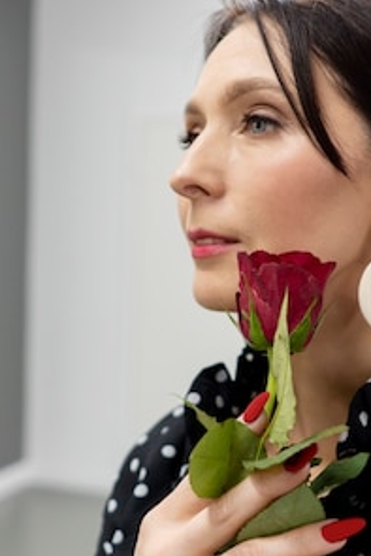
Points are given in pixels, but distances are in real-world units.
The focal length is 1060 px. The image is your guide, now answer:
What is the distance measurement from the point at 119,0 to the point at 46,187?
1065 mm

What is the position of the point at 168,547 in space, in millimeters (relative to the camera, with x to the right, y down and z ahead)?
(-11, 171, 670)

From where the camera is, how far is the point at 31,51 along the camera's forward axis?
19.2 ft

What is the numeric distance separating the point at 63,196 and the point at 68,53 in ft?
2.50

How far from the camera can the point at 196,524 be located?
0.65 metres

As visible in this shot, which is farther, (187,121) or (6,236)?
(6,236)

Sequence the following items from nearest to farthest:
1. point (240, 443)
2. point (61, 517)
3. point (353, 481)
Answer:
1. point (240, 443)
2. point (353, 481)
3. point (61, 517)

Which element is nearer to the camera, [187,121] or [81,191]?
[187,121]

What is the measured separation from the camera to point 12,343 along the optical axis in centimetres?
579

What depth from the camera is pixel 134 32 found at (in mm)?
5583

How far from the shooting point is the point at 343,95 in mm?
799

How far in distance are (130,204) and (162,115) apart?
1.61 ft

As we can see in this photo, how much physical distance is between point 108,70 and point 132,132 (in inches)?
14.3

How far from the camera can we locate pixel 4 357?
573 centimetres

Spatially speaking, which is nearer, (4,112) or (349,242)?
(349,242)

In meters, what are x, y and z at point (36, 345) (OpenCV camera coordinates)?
(-0.82, 0.38, 5.90)

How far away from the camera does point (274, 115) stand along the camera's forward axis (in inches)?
31.7

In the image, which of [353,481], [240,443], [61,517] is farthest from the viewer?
[61,517]

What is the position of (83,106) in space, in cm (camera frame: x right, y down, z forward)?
(-54, -91, 574)

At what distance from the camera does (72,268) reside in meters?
5.80

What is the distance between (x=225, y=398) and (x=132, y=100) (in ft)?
15.7

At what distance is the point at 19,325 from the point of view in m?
5.86

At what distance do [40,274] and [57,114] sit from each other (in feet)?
2.87
